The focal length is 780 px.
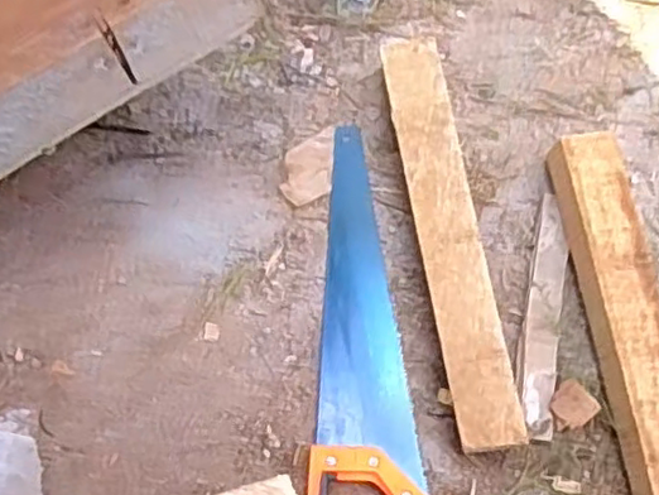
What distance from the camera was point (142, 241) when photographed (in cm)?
77.0

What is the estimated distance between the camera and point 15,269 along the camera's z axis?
0.736 m

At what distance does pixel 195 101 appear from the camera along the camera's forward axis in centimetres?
86.4

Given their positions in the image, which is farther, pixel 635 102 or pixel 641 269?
pixel 635 102

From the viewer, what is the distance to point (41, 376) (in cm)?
70.0

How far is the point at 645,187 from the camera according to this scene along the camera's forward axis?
0.812 meters

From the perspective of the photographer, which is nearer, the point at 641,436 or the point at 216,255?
the point at 641,436

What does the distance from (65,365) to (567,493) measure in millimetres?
475

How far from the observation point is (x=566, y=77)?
869 millimetres

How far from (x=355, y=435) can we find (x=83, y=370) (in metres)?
0.253

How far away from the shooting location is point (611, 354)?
0.704 meters

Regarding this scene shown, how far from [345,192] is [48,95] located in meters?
0.303

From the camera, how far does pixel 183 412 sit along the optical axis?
70.7 centimetres

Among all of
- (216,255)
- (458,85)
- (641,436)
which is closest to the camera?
(641,436)

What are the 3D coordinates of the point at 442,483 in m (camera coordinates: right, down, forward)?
(0.106, 0.219, 0.693)

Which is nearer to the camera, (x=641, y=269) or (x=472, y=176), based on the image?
(x=641, y=269)

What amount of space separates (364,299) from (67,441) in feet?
0.994

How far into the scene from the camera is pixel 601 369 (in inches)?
28.44

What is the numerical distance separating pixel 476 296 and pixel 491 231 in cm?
10.2

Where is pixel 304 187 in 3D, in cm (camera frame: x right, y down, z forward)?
(-2.4, -5.7, 81.4)

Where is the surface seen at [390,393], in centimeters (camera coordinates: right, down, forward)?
(5.8, 13.8, 71.7)

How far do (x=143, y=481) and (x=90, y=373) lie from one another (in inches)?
4.33

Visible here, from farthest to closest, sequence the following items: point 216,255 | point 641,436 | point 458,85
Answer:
point 458,85 → point 216,255 → point 641,436
